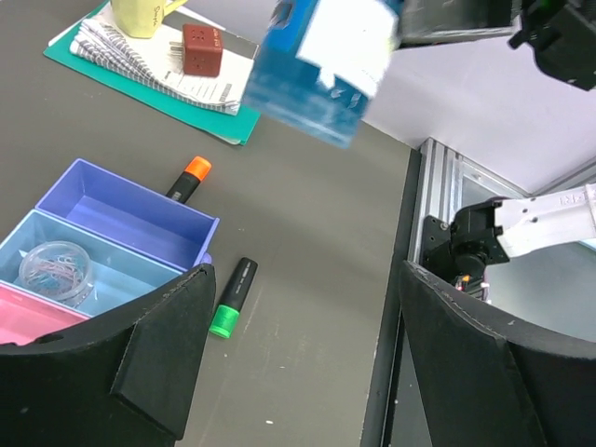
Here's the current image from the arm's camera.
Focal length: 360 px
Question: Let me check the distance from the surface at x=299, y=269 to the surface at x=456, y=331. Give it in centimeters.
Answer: The distance is about 43.5 cm.

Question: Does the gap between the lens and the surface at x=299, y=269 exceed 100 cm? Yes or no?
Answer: no

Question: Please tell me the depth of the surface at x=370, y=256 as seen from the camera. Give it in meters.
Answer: Looks like 0.580 m.

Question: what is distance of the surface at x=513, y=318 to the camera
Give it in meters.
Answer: The depth is 0.090 m.

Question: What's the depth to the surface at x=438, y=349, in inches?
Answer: It's about 4.0 in away.

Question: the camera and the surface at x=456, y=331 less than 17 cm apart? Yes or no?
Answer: yes

